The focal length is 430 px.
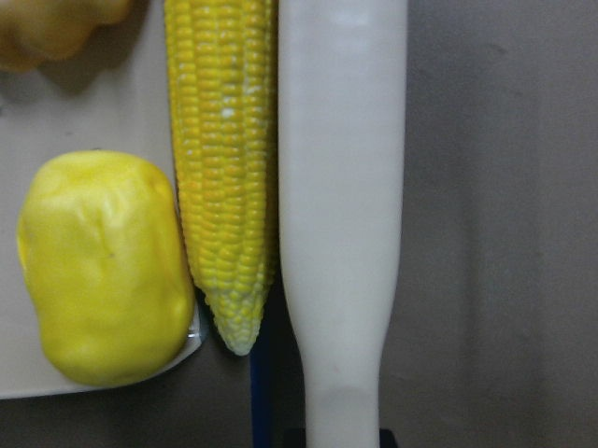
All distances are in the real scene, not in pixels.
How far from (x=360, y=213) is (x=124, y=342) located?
103 millimetres

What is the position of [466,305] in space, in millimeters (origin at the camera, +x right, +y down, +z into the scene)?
(78, 39, 203)

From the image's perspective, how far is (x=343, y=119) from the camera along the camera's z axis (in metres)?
0.111

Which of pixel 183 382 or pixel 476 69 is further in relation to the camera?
pixel 183 382

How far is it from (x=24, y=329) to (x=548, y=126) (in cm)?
26.8

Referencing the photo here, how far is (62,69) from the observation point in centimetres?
19.9

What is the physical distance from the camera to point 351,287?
11.6 centimetres

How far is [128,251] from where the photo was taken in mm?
154

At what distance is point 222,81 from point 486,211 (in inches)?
5.08

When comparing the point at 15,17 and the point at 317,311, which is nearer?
the point at 317,311

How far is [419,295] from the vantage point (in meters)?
0.204

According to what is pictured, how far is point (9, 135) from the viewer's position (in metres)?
0.206

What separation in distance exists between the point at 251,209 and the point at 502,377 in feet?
0.487

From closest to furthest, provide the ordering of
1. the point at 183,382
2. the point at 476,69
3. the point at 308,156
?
the point at 308,156, the point at 476,69, the point at 183,382

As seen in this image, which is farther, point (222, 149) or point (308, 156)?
point (222, 149)

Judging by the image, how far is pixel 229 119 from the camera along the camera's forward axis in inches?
5.69

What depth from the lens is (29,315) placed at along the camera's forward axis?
0.219 m

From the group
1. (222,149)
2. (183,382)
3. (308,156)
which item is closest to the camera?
(308,156)

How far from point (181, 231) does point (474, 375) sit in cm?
15.2

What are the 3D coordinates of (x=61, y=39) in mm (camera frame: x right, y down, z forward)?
(-97, -75, 176)

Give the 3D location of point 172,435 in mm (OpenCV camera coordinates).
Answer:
(-66, 111, 224)

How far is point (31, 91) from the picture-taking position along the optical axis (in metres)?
0.202
